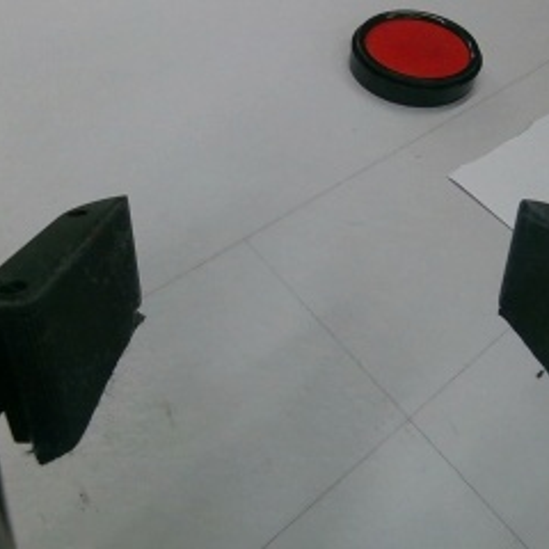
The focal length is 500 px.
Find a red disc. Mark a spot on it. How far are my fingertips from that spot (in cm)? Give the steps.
Where the fingertips would meet: at (310, 253), depth ≈ 10.8 cm
Red disc: at (415, 46), depth ≈ 26.2 cm
Forward = object depth − fingertip depth = 26.2 − 10.8 = 15.4 cm
Right of the fingertips ≈ 6.2 cm
Down from the fingertips ≈ -11.6 cm
Straight-line distance = √(forward² + right² + down²) = √(15.4² + 6.2² + (-11.6)²) = 20.3 cm
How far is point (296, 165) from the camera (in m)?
0.225
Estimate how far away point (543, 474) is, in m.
0.156
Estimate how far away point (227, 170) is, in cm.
22.2
